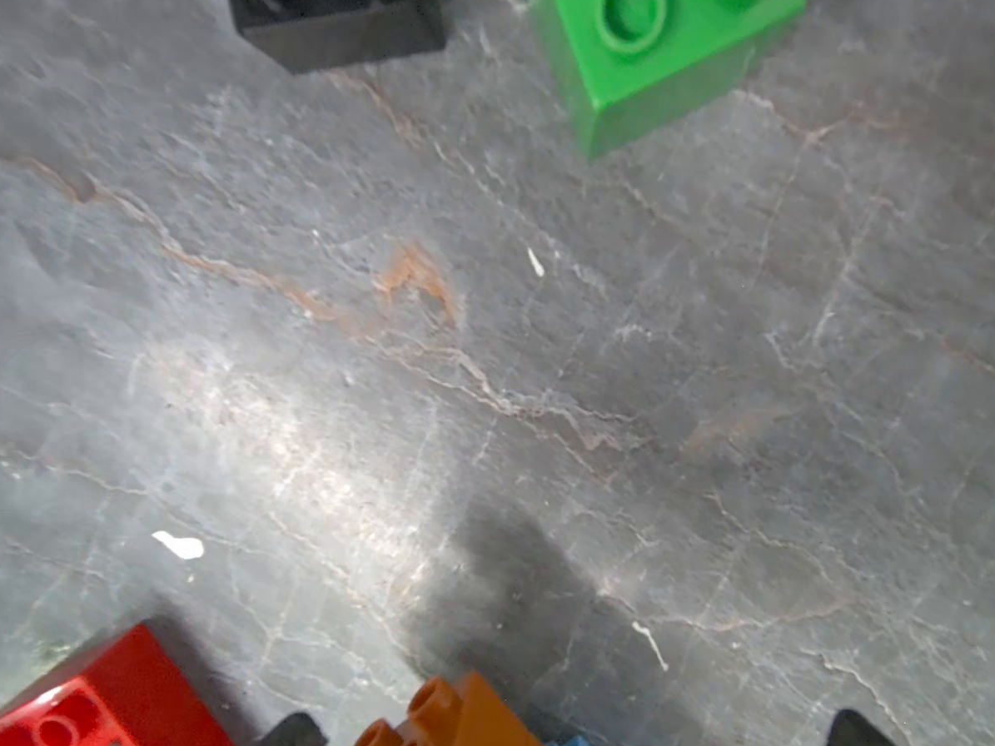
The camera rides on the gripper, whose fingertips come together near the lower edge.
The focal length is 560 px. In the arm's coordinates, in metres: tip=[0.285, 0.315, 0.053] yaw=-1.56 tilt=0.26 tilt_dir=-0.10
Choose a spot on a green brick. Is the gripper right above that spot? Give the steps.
Green brick: at (665, 3)
Going straight down, the gripper lands at: (572, 601)
Error right in the image ≈ 0.010 m
Error up in the image ≈ 0.103 m
Image right, in the arm's axes = (cos(yaw), sin(yaw)) = (cos(-1.56), sin(-1.56)) = (0.011, -1.000)
Image up, in the arm's axes = (-sin(yaw), cos(yaw)) = (1.000, 0.011)
Move = error right · image right + error up · image up = 0.010 · (0.011, -1.000) + 0.103 · (1.000, 0.011) = (0.103, -0.009) m
Goal = tip + move = (0.285, 0.315) + (0.103, -0.009) = (0.388, 0.306) m
Distance to move = √(0.103² + (-0.009)²) = 0.103 m
Lined up (within 0.02 m)? 0.103 ≥ 0.02, so no
